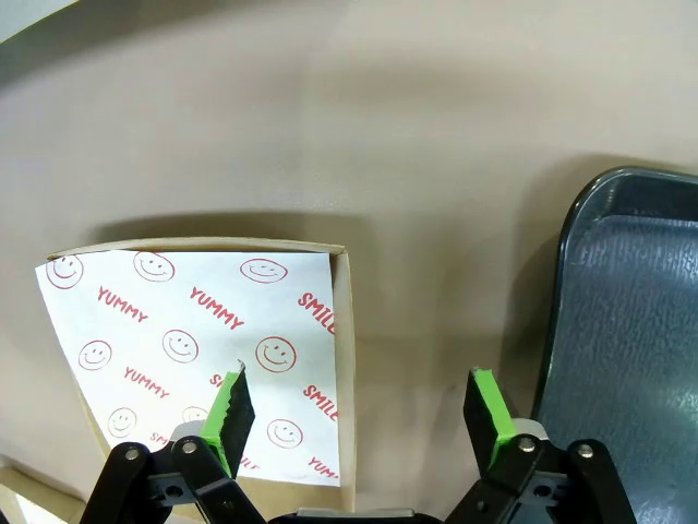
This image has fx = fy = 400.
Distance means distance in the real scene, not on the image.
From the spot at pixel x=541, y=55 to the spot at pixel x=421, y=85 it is 5 cm.
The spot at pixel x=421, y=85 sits 14 cm from the camera.
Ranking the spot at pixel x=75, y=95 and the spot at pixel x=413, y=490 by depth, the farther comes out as the spot at pixel x=413, y=490.
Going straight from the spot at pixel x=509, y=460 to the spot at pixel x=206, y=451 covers 7 cm.
